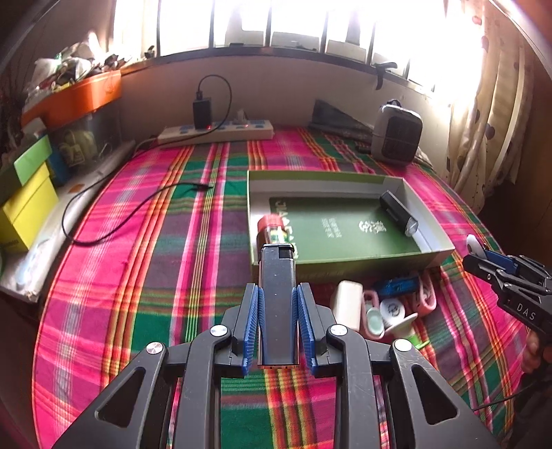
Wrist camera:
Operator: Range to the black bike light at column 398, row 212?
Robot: The distance from the camera to the black bike light at column 398, row 212 is 0.247 m.
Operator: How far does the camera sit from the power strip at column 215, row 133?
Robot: The range from the camera to the power strip at column 215, row 133 is 0.398 m.
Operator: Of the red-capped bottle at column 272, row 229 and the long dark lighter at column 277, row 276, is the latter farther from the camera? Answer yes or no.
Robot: No
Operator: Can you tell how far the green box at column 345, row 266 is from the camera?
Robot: Measured from the camera, the green box at column 345, row 266 is 0.171 m away.
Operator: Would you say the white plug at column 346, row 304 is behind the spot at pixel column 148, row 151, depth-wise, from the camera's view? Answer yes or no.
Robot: No
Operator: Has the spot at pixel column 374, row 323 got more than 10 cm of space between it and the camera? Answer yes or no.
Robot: Yes
